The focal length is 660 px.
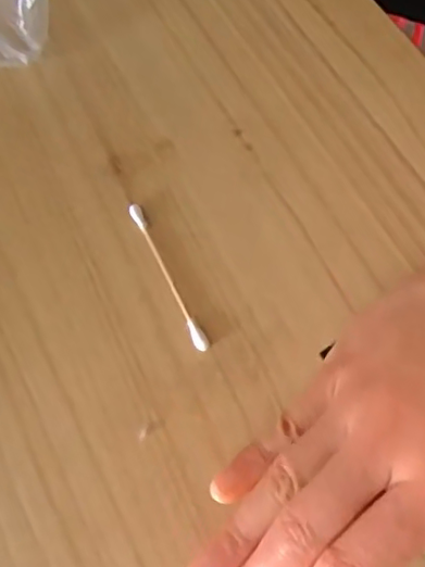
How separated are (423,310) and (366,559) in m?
0.09

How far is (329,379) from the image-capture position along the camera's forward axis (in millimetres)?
249

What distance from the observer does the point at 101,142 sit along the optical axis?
1.020ft

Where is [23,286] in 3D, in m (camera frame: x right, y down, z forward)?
(-0.081, 0.001, 0.292)

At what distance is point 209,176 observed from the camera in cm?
30.0

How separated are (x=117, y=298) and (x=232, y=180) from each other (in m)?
0.07

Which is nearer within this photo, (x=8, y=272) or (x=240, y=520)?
(x=240, y=520)

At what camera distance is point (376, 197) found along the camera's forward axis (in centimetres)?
28.9

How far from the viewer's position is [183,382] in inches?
10.68

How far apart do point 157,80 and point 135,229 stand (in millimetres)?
81

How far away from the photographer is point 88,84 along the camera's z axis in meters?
0.32

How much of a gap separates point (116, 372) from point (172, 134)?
0.369 ft

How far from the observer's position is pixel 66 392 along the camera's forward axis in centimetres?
27.5

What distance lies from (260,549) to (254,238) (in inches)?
4.80

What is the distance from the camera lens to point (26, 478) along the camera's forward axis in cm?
26.6

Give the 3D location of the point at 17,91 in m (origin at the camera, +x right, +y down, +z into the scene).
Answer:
(-0.096, -0.094, 0.324)

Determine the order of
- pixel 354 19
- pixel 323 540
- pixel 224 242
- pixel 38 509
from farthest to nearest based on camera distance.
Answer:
pixel 354 19 > pixel 224 242 > pixel 38 509 > pixel 323 540

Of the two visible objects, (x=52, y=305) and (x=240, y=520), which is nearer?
(x=240, y=520)

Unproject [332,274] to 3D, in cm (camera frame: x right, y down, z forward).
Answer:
(5.1, -0.4, 28.0)

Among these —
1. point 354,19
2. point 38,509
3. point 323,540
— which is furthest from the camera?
point 354,19

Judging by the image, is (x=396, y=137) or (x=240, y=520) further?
(x=396, y=137)

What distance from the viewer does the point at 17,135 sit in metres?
0.32
